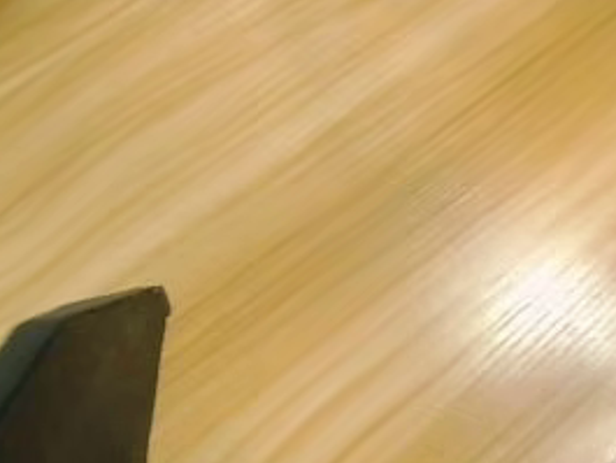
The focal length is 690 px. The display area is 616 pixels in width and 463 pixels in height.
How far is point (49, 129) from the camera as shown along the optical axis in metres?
0.324

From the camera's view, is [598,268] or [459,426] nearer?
[459,426]

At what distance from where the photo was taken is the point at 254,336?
0.299m

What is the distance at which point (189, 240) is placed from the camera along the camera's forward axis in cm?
31.1

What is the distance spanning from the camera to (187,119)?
327 mm

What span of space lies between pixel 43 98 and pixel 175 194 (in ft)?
0.223

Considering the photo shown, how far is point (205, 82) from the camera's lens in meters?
0.332

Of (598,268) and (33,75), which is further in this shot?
(33,75)

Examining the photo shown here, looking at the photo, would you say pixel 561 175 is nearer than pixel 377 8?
Yes

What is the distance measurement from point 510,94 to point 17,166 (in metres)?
0.220

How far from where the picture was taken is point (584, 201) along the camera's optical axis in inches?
12.56

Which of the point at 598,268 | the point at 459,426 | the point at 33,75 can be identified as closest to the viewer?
the point at 459,426

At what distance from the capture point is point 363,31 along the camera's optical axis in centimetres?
34.2

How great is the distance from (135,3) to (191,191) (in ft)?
0.295

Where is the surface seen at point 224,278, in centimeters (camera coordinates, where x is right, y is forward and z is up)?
(-3.5, 30.6, -2.0)

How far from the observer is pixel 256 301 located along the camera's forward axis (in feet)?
0.993

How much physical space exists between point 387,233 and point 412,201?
0.020m

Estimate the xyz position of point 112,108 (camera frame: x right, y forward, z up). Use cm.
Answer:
(-8.2, 32.7, 5.1)

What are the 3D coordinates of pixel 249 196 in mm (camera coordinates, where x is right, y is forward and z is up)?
(-25, 317, 15)

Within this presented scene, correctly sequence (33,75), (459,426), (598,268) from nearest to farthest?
(459,426) < (598,268) < (33,75)

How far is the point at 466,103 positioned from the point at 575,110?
5.5cm

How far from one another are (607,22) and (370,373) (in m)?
0.214

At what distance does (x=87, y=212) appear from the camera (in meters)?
0.313
